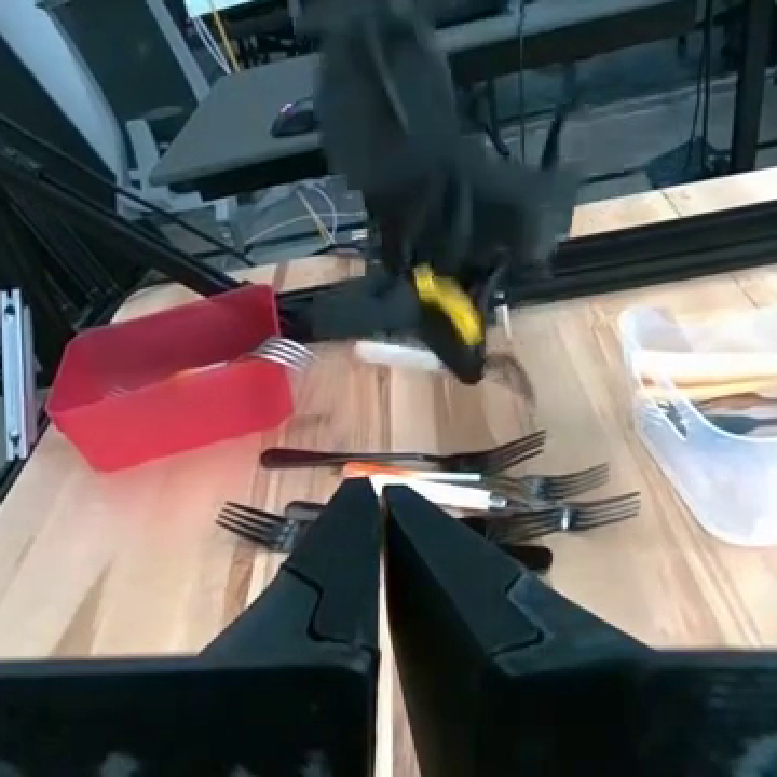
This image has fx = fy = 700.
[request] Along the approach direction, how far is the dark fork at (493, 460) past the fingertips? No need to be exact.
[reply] Approximately 32 centimetres.
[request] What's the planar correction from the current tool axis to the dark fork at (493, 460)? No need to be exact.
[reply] 10 centimetres to the right, then 15 centimetres down.
